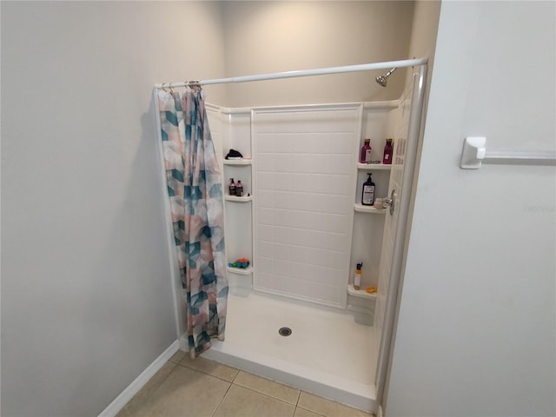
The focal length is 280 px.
Input: How do the patterned shower curtain at column 195, row 213 and the shampoo bottle at column 367, row 192 compare, which is closer to the camera? Reply in plain English.
Output: The patterned shower curtain is closer.
Input: Between the shower floor pan at column 303, row 350 and the shower curtain rod at column 303, row 74, what's closest to the camera? Reply in plain English.
Output: Pretty sure it's the shower curtain rod.
Input: For a 20 cm opening, is the shampoo bottle at column 367, row 192 narrow enough?
Output: Yes
Input: Could you tell me how long the shower curtain rod at column 303, row 74 is in the real world? Reply in plain English.
Output: Looks like 137 cm.
Input: Estimate the actual length of the patterned shower curtain at column 195, row 213. Reply in plain English.
Output: It's 167 cm long.
Input: Whats the length of the shampoo bottle at column 367, row 192
Reply in plain English.
Output: Around 25 cm, longest side.
Input: The shower curtain rod at column 303, row 74 to the patterned shower curtain at column 195, row 213, how far? Reply in plain English.
Output: Best guess: 106 cm.
